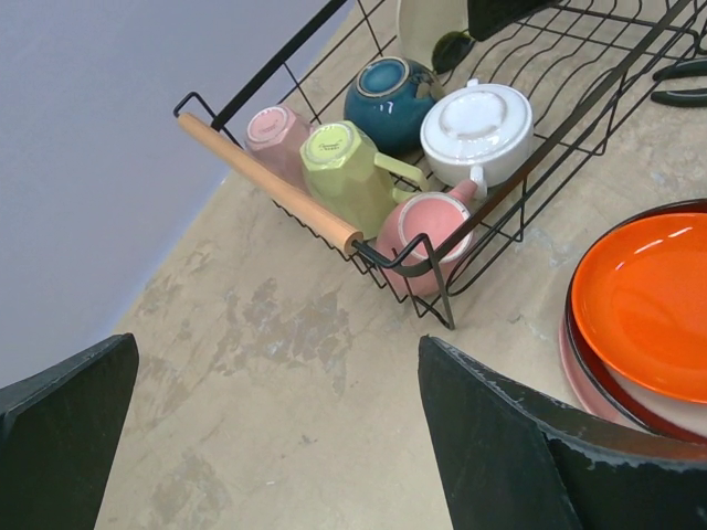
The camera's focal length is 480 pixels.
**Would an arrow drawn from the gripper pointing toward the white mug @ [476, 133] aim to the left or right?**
Right

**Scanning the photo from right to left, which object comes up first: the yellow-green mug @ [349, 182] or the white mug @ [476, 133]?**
The white mug

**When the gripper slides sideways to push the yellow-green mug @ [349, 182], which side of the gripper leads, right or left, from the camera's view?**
Right

